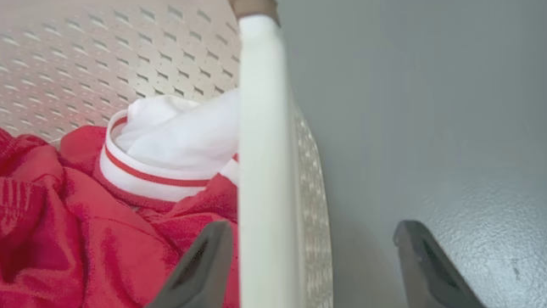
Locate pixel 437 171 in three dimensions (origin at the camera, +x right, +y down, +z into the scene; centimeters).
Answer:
(8.4, 0.9, 20.9)

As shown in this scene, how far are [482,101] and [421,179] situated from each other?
50 millimetres

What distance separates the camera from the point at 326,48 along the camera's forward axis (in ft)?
0.806

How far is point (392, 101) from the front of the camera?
8.90 inches

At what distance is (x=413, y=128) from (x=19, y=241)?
195 millimetres

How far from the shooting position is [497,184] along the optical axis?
0.198m

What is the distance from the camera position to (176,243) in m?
0.176

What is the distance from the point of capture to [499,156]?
7.89 inches

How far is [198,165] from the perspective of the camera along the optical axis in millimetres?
187

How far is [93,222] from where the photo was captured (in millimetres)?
189

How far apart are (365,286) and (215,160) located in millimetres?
99

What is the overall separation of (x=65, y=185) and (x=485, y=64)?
0.707ft

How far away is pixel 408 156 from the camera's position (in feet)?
0.707

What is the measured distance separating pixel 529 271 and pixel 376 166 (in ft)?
0.291

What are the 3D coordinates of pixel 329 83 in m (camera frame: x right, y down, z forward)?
(0.032, -0.040, 0.239)

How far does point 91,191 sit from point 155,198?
0.029 m

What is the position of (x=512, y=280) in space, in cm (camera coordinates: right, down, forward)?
(11.3, 5.9, 18.4)

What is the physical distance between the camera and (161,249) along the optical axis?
0.573 ft
